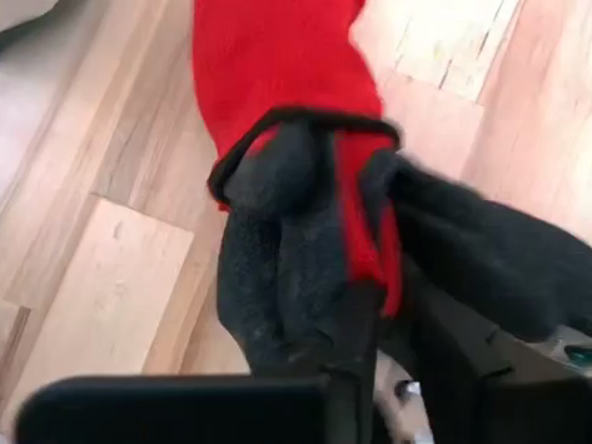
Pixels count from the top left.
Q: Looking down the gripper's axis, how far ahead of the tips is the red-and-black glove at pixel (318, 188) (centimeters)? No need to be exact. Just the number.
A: 1
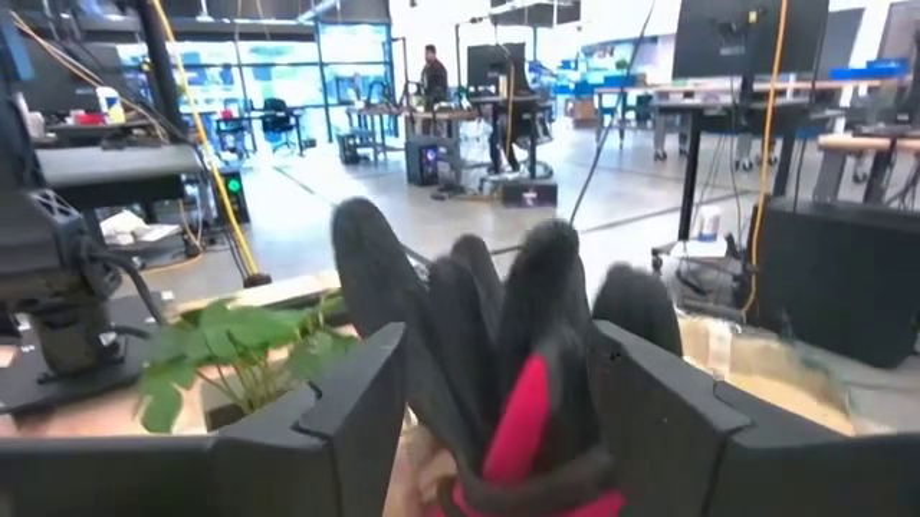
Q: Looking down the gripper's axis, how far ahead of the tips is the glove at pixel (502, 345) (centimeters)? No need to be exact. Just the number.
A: 5
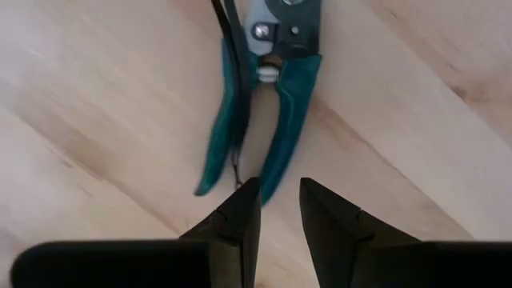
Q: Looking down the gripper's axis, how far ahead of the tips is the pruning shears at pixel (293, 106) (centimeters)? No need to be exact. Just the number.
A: 4
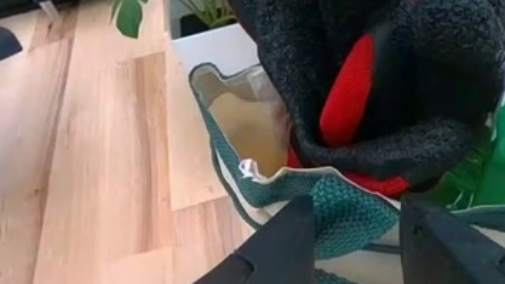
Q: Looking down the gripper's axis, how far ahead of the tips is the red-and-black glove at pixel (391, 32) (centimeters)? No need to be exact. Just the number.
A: 3
